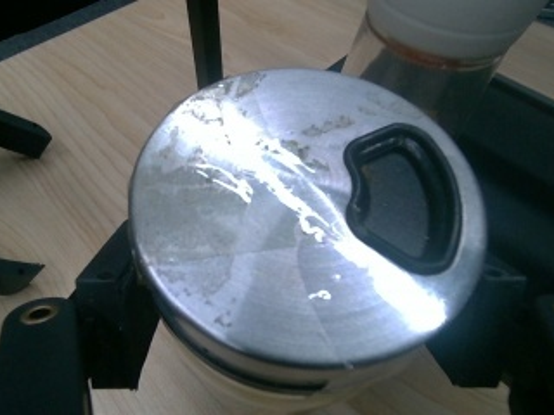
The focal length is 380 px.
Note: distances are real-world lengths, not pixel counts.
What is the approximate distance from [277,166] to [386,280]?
0.097 ft

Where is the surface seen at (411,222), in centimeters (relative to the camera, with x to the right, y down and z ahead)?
(2.6, 0.3, 7.5)

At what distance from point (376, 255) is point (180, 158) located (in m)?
0.042

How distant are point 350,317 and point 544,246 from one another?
0.204 meters

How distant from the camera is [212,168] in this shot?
7.5 centimetres

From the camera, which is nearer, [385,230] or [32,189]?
[385,230]

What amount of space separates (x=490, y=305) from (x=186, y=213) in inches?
2.39

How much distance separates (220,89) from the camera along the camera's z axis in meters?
0.084

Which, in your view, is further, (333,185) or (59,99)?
(59,99)

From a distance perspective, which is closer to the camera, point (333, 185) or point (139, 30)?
point (333, 185)

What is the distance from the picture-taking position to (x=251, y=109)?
0.083 metres

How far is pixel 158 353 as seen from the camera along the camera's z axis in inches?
7.01

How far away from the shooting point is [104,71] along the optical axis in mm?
282

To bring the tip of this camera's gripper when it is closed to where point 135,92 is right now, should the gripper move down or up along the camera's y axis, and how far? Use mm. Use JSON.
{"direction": "up", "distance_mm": 93}

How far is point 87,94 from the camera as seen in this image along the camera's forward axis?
0.874ft

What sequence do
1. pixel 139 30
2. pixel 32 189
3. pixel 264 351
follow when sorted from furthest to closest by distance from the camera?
pixel 139 30 → pixel 32 189 → pixel 264 351

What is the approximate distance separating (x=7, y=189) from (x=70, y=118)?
6.5 cm

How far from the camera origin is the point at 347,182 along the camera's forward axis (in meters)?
0.076

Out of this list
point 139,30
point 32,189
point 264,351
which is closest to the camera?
point 264,351

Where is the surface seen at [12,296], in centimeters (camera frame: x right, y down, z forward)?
(-14.3, 4.8, 19.0)

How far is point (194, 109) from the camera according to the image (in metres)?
0.080

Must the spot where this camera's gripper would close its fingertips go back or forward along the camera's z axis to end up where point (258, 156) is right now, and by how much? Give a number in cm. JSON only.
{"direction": "back", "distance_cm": 3.6}

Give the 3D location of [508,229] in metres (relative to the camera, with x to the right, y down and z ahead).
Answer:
(0.129, 0.012, 0.224)

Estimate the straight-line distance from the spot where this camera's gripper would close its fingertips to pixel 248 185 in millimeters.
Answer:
41

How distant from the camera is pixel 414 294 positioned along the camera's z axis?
0.068m

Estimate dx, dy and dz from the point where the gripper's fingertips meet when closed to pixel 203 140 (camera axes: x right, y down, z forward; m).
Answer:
(-0.013, -0.020, -0.036)

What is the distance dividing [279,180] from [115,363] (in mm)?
49
